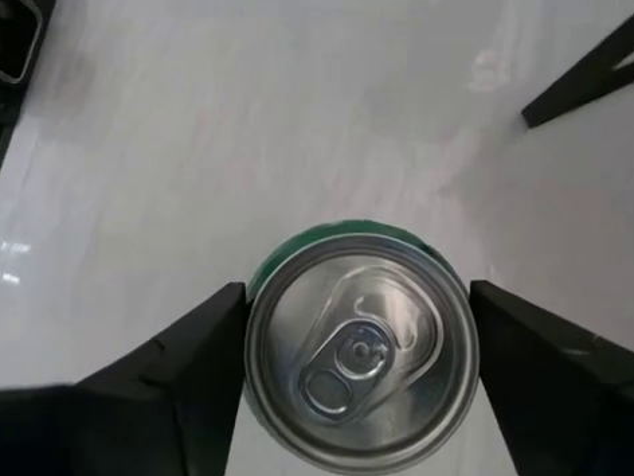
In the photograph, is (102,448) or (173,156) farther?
(173,156)

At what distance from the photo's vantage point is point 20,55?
22.3 centimetres

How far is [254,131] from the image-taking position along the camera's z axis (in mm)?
234

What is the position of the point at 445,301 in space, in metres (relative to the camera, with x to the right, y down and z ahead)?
(0.028, 0.014, 0.094)

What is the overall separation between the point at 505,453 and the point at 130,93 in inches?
10.64

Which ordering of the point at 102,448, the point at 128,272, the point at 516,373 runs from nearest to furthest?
the point at 102,448 → the point at 516,373 → the point at 128,272

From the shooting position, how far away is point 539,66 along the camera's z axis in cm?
23.4

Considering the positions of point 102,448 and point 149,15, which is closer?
point 102,448

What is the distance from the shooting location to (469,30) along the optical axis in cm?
23.8

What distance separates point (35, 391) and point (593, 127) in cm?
26.7

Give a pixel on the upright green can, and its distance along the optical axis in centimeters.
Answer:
(363, 350), 9.4 centimeters

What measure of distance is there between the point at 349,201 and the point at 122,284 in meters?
0.126

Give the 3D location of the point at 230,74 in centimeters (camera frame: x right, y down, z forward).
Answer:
(-4.7, -8.9, 23.8)

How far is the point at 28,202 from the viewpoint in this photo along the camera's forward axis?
0.763ft

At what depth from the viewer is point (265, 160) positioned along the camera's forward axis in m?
0.232

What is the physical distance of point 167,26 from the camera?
24.2cm

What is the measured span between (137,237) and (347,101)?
0.133 m

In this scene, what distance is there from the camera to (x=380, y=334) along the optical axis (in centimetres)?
9.4
